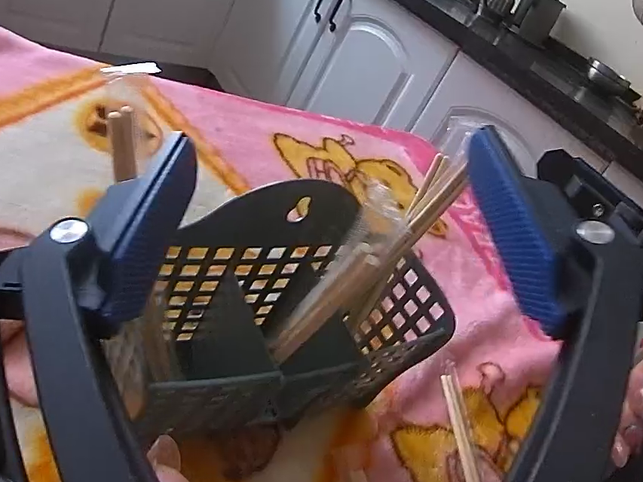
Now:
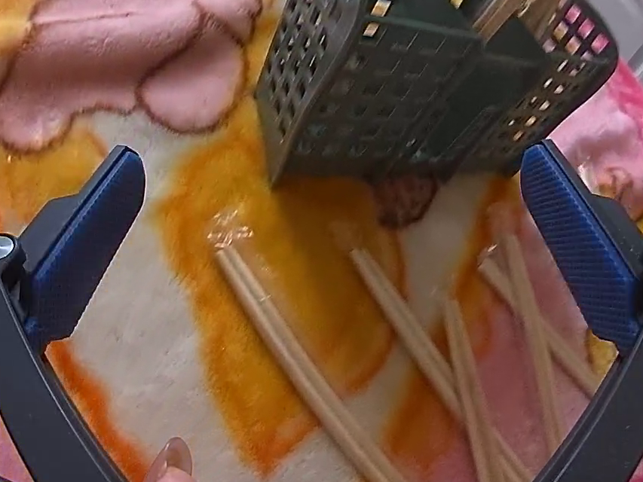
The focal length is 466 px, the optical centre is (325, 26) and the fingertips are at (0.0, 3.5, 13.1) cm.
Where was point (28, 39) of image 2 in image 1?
out of view
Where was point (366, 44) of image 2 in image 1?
[157, 402]
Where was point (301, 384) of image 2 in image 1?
out of view
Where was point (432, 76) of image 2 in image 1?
[239, 395]
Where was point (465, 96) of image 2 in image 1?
[284, 393]
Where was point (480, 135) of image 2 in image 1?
[315, 399]
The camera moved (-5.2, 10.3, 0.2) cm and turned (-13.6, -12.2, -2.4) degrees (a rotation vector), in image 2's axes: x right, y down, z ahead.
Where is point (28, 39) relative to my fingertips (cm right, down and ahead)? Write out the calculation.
Match in image 1: out of view, so can't triangulate
Estimated depth ~ 20.4 cm
Right of the camera ~ -15.2 cm
Down from the camera ~ 0.7 cm
From the fingertips = (right, down, depth) - fingertips = (-15.2, 0.7, 20.4) - (0.0, 3.5, 13.1) = (-15.2, -2.8, 7.3) cm
If I closed now, would that point be between the fingertips? no
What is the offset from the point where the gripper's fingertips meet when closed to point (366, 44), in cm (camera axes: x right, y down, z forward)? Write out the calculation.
Match in image 1: (157, 402)
Lens distortion: too large to triangulate
Estimated depth ~ 17.4 cm
Right of the camera = (x - centre x) * depth / focal length = (366 - 325) * 17.4 / 466 = 1.5 cm
Down from the camera = (y - centre y) * depth / focal length = (44 - 26) * 17.4 / 466 = 0.7 cm
From the fingertips = (right, down, depth) - fingertips = (1.5, 0.7, 17.4) - (0.0, 3.5, 13.1) = (1.5, -2.8, 4.3) cm
If I closed now, would that point be between the fingertips? no
